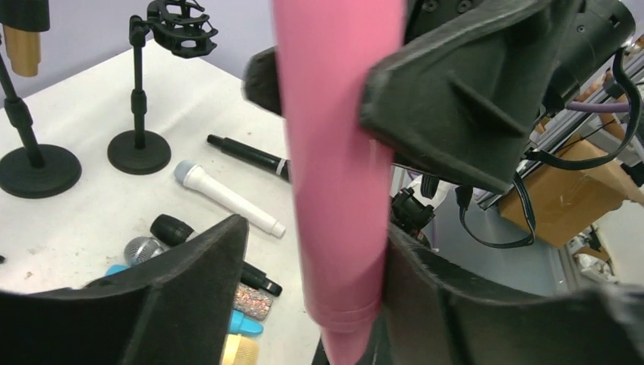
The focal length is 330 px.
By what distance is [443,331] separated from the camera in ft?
0.215

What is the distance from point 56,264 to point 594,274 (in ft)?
9.788

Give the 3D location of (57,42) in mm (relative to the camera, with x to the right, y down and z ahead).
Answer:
(-525, -286, 648)

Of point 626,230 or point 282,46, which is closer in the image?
point 282,46

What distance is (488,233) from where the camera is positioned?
0.861m

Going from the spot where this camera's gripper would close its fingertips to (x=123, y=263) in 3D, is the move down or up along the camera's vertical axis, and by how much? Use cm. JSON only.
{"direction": "down", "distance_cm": 10.2}

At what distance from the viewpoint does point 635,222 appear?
2.406 meters

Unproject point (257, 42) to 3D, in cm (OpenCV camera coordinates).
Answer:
(-16.7, -38.7, 87.8)

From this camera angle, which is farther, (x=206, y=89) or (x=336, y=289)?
(x=206, y=89)

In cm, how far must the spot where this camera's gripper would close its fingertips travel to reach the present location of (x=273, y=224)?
47.8

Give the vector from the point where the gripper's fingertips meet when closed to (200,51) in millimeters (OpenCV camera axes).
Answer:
(-175, -221, 344)

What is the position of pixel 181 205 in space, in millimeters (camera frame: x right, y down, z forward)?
(-254, 35, 602)

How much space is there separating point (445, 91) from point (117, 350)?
0.325ft

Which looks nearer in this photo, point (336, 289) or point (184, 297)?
point (184, 297)

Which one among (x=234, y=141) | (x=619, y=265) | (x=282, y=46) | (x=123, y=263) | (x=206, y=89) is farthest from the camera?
(x=619, y=265)

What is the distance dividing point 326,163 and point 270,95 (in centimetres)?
2.7

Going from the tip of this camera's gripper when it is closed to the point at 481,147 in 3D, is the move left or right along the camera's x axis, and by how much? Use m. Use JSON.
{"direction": "right", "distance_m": 0.061}

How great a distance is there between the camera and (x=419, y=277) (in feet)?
0.270

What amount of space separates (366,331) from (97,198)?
58.1 centimetres

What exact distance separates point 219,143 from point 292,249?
278mm

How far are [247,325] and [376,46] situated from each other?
1.605 feet

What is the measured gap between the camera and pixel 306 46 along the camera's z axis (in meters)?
0.077

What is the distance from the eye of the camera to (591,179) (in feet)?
2.580

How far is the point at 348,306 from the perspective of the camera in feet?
0.390

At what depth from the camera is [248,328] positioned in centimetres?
48.5

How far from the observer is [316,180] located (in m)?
0.095

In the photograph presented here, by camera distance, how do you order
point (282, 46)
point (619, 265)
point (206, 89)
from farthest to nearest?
1. point (619, 265)
2. point (206, 89)
3. point (282, 46)
